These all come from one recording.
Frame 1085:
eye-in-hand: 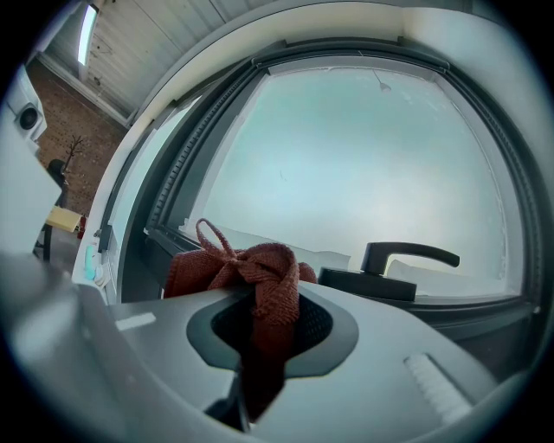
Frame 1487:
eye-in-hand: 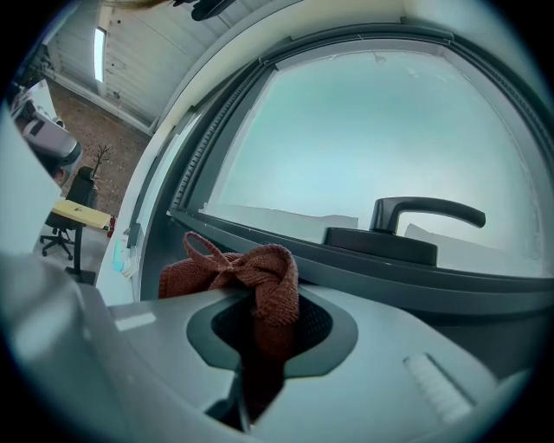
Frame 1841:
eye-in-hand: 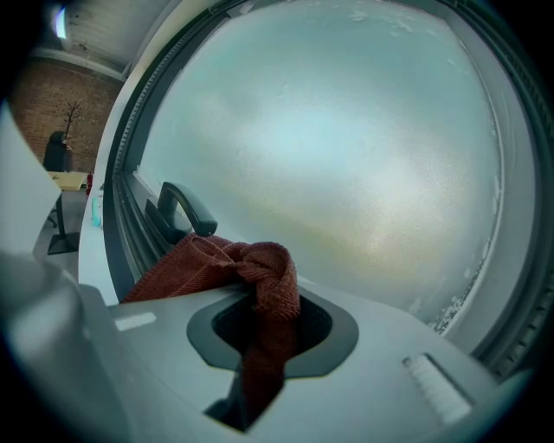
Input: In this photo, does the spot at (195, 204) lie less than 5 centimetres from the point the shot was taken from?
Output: no
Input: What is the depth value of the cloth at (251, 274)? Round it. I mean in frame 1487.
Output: approximately 8 centimetres
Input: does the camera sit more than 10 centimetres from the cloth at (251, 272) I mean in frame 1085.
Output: no
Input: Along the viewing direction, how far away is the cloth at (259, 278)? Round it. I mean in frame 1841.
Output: approximately 8 centimetres
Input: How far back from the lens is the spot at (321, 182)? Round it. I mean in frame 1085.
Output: approximately 21 centimetres
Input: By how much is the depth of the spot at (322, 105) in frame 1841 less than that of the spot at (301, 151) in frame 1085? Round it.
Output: 14 centimetres
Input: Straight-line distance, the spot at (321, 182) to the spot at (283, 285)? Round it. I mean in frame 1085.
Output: approximately 18 centimetres
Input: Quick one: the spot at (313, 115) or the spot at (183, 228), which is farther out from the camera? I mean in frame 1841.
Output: the spot at (183, 228)
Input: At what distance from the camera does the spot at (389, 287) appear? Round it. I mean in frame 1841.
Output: approximately 8 centimetres
